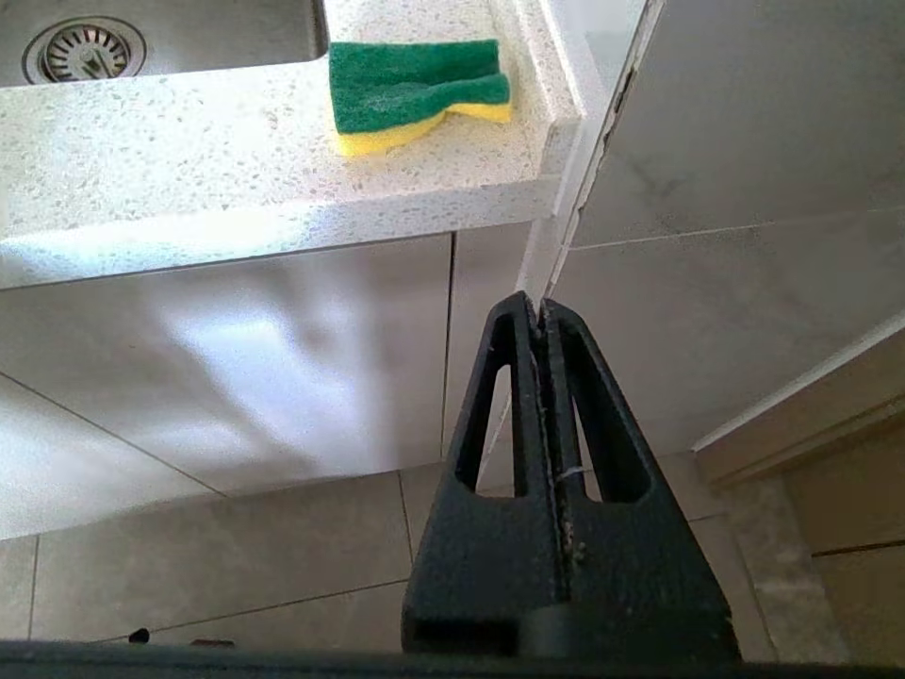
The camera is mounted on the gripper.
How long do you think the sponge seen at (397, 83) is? Around 96 millimeters
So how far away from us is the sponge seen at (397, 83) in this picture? Around 338 millimeters
